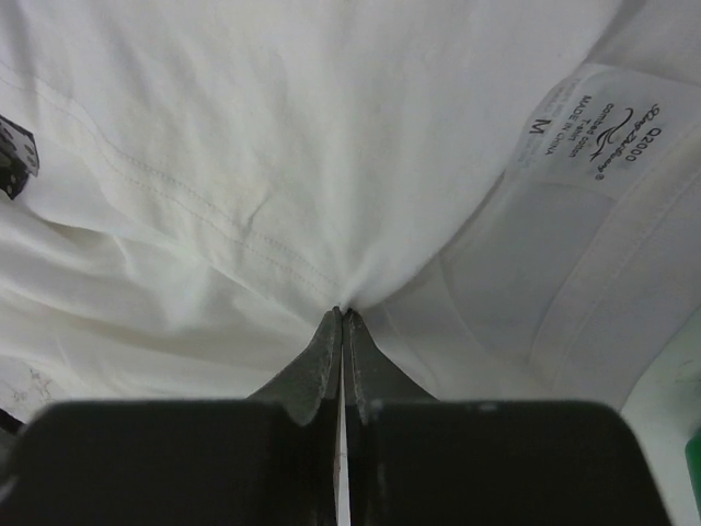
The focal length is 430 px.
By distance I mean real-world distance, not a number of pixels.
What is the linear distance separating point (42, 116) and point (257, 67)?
0.087 metres

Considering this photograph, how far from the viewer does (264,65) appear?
11.2 centimetres

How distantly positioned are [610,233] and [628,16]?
2.00 inches

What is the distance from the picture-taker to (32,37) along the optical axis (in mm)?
133

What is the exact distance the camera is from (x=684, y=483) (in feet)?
0.477

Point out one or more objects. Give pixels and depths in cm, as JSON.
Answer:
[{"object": "cloth", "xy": [253, 132], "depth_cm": 12.3}, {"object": "white size label", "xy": [597, 130], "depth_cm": 9.5}]

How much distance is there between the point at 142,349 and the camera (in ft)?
0.554

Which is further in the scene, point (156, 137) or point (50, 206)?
point (50, 206)

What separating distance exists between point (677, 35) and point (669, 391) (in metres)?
0.100

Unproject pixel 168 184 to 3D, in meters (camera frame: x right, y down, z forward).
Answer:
(-0.058, -0.026, 0.137)

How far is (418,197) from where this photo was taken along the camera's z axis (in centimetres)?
11.7

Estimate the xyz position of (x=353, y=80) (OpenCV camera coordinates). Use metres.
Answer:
(0.001, -0.046, 0.106)

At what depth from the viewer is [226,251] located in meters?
0.142

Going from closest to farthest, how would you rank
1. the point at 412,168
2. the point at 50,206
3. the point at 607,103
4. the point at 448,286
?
the point at 607,103, the point at 412,168, the point at 448,286, the point at 50,206

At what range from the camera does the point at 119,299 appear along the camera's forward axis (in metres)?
0.176

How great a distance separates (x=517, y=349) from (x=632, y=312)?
3.6 centimetres

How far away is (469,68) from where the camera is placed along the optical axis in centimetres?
9.7

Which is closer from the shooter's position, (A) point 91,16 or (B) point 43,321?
(A) point 91,16
